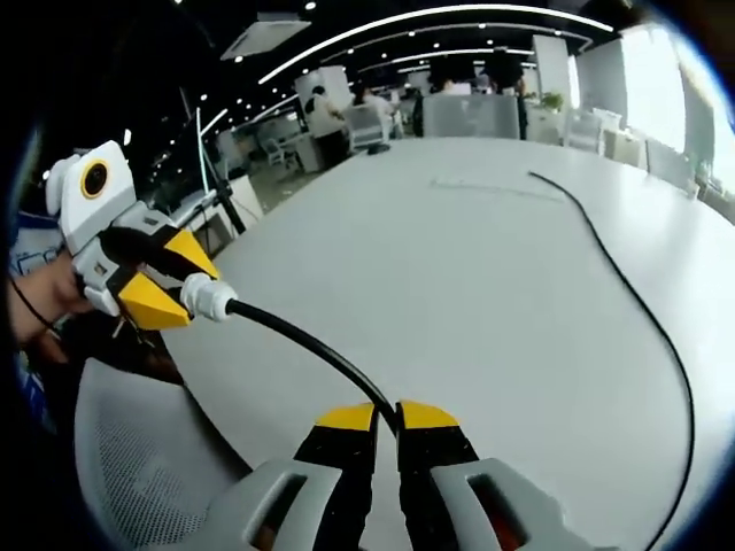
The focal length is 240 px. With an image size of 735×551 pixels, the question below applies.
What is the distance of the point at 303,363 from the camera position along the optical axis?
0.245m

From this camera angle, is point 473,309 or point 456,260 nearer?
point 473,309

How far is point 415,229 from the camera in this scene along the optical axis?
0.384 m

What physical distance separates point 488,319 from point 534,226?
0.208 metres

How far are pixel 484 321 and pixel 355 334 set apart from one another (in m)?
0.136

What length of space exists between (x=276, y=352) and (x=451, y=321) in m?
0.203

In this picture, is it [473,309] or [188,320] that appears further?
[473,309]

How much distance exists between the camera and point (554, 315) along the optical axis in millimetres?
207

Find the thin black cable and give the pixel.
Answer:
(304, 343)

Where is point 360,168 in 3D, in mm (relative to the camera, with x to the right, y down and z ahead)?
(-62, -400, 759)

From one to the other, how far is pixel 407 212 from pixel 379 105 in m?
2.656

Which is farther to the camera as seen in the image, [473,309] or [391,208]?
[391,208]

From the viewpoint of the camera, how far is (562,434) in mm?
124

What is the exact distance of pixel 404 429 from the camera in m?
0.076

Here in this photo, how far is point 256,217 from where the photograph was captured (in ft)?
5.767

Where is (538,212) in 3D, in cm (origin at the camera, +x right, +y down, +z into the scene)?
(28.0, -12.7, 34.6)

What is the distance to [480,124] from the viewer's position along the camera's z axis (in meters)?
0.839

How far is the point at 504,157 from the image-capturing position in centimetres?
59.1
